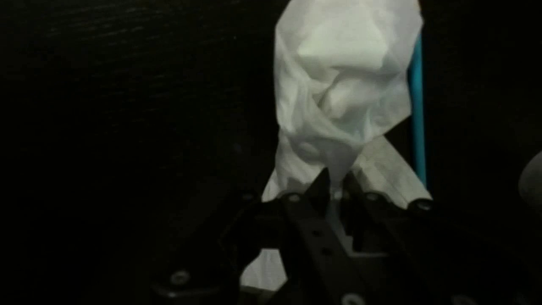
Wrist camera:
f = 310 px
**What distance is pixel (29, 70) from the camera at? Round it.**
approximately 18 cm

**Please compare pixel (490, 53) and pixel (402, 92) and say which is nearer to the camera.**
pixel (402, 92)

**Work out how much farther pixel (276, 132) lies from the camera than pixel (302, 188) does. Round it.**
approximately 5 cm

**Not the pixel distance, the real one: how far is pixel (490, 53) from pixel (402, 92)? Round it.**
approximately 10 cm

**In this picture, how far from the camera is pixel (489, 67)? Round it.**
approximately 20 cm

